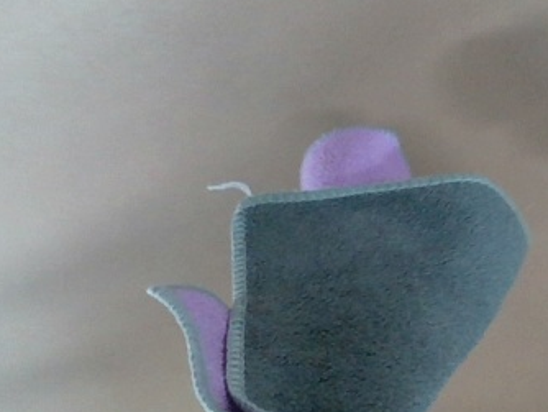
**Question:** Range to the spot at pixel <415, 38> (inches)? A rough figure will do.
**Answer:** 15 inches

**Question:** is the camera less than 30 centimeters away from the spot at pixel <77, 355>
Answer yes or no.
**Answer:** No

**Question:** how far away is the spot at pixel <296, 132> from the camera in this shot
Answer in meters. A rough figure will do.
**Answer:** 0.44 meters

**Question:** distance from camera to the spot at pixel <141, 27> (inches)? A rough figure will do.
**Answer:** 17 inches

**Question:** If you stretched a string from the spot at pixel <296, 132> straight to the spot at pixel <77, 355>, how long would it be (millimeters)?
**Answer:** 361 millimeters

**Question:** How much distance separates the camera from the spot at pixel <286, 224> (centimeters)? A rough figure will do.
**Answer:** 18 centimeters

